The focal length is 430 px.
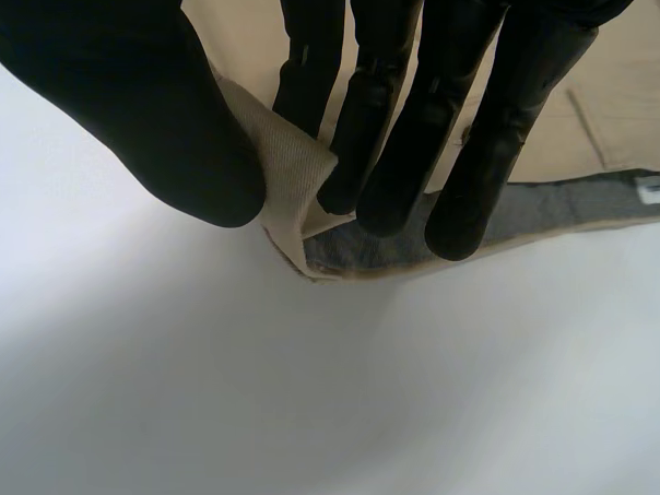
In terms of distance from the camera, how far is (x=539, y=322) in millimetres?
254

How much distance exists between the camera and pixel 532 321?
25.4 centimetres

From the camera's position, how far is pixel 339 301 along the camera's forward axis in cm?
23.8

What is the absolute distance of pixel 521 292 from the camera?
25.6cm

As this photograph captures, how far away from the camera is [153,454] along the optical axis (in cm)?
20.7

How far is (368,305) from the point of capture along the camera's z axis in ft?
0.786

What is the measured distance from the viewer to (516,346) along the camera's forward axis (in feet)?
0.817

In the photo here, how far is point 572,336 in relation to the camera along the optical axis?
256 millimetres

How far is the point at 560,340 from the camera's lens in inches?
10.00
